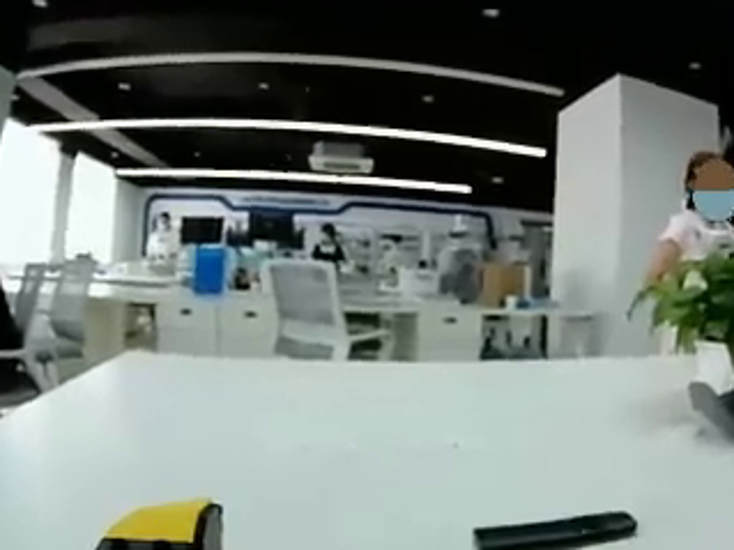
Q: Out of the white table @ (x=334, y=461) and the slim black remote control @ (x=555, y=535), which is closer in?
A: The slim black remote control.
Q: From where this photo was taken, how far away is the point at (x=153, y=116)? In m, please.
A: 4.490 meters.
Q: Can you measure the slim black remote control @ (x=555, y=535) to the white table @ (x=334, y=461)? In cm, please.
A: 28.9 centimeters.
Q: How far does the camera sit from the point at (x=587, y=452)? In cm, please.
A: 56.6 centimeters.
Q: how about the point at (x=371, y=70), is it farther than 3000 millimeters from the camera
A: Yes.
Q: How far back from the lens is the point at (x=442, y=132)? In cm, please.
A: 467.1 centimeters.
